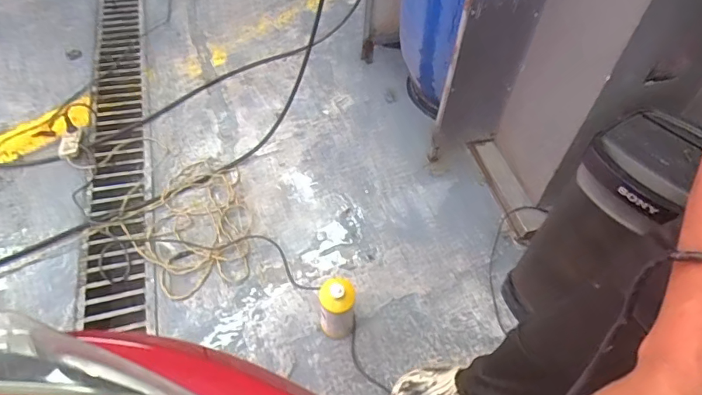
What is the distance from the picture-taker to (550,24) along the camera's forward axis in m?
1.247

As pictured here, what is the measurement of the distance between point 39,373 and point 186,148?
142.6 centimetres

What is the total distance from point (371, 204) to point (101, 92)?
3.990ft

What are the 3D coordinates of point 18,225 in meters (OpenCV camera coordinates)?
(-1.070, 0.091, 1.502)

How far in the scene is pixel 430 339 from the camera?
130.6cm

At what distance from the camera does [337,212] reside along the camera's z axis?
1591mm

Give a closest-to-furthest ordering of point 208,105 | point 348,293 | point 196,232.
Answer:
point 348,293 < point 196,232 < point 208,105

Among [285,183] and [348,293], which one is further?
[285,183]

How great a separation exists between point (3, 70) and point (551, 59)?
6.966 feet

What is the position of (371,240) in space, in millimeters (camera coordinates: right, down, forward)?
(67, 139, 1515)

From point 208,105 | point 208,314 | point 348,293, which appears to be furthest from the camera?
point 208,105

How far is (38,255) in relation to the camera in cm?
141.1

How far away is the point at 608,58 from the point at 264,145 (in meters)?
1.157

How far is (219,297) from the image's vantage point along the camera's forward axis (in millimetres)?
1377

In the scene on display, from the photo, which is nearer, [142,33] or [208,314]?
[208,314]

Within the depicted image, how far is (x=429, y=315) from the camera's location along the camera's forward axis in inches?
52.93

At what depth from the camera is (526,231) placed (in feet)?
4.878

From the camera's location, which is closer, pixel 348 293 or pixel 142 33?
pixel 348 293

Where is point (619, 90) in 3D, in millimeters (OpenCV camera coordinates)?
(649, -257, 1127)

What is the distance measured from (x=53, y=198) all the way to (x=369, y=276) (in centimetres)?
108.1

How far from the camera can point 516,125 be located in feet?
4.854

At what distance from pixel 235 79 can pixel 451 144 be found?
984 mm

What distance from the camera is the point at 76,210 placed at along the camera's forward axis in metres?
1.534
